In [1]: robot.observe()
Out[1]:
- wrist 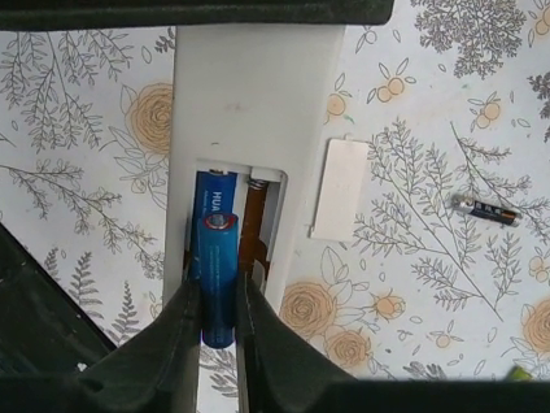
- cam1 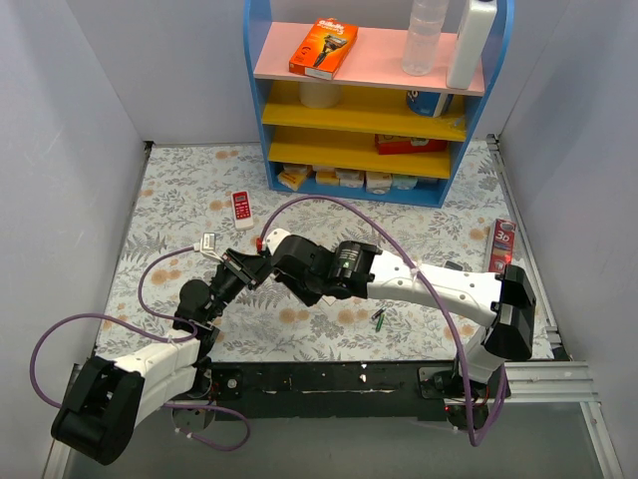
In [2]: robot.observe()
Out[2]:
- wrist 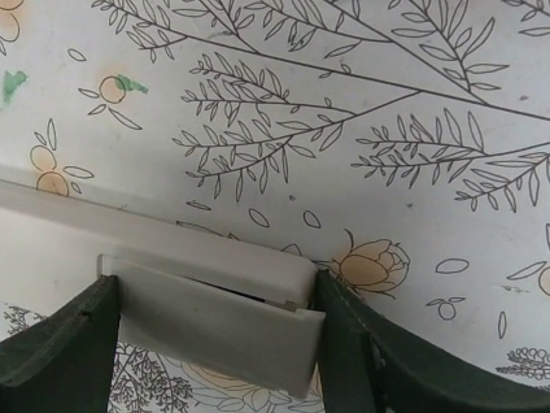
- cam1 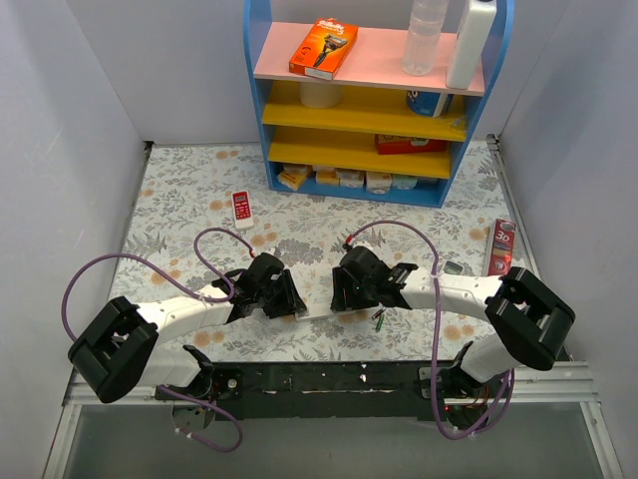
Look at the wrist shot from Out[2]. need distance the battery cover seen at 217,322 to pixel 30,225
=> The actual distance between the battery cover seen at 217,322 and pixel 30,225 is close to 6.4 centimetres.
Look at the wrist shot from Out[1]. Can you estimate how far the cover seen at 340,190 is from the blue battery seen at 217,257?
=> As the crow flies, the blue battery seen at 217,257 to the cover seen at 340,190 is 18.8 centimetres.
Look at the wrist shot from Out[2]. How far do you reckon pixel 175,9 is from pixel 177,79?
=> The distance of pixel 175,9 from pixel 177,79 is about 1.8 centimetres.
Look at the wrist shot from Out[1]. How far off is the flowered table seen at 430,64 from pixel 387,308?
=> The 3D distance between pixel 387,308 and the flowered table seen at 430,64 comes to 15.1 centimetres.
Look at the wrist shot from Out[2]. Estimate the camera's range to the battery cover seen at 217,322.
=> Relative to the camera, the battery cover seen at 217,322 sits at a depth of 13.9 centimetres.
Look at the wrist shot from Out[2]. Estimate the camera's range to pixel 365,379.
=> Pixel 365,379 sits 9.5 centimetres from the camera.
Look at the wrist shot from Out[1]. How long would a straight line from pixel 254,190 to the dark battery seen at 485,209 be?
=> Taking depth into account, pixel 254,190 and the dark battery seen at 485,209 are 22.9 centimetres apart.
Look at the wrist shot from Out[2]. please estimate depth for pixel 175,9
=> Along the camera's viewing axis, pixel 175,9 is 13.5 centimetres out.
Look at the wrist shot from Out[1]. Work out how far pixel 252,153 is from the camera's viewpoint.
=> The camera is separated from pixel 252,153 by 12.0 centimetres.
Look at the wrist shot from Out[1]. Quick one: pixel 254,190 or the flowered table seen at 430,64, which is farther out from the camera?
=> Between the flowered table seen at 430,64 and pixel 254,190, the greater distance from the camera belongs to the flowered table seen at 430,64.
